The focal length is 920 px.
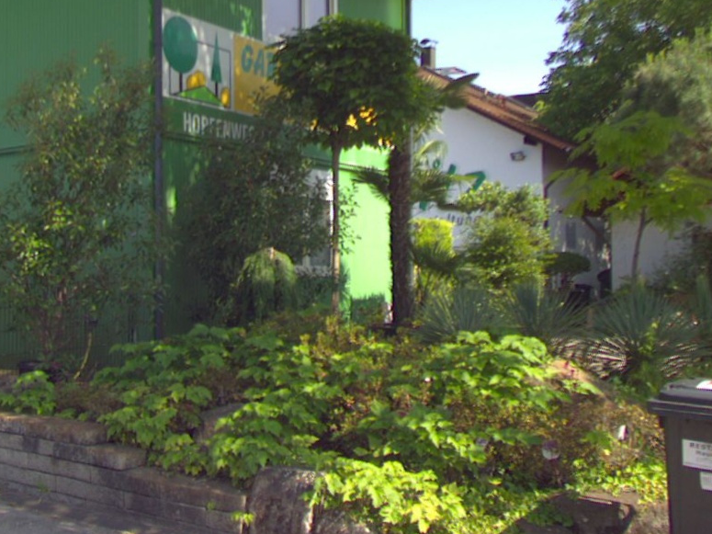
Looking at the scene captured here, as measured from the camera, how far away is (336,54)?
32.6 ft

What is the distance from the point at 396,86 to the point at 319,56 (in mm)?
882

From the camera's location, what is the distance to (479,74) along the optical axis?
11.1 meters

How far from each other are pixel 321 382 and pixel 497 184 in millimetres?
24489

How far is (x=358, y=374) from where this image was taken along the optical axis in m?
5.94

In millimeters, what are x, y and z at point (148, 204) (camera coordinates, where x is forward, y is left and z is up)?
(7902, 1803, 537)

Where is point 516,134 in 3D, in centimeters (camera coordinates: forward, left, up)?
(2976, -472, 394)

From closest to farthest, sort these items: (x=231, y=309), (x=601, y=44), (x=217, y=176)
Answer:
(x=217, y=176)
(x=231, y=309)
(x=601, y=44)

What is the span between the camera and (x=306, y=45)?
387 inches

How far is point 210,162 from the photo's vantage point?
350 inches

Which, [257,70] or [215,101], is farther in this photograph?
[257,70]

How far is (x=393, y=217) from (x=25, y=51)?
4824mm

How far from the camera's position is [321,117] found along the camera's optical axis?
33.5 feet

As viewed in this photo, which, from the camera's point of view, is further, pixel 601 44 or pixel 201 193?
pixel 601 44

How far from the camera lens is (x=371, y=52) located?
392 inches

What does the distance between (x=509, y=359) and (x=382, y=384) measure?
823 millimetres

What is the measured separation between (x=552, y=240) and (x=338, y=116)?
607 cm

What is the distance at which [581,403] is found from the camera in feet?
18.7

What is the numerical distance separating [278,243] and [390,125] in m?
1.99

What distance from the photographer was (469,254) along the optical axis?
1403cm

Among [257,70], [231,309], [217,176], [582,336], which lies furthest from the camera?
[257,70]

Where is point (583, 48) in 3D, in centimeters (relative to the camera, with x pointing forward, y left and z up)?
(2879, -640, 620)
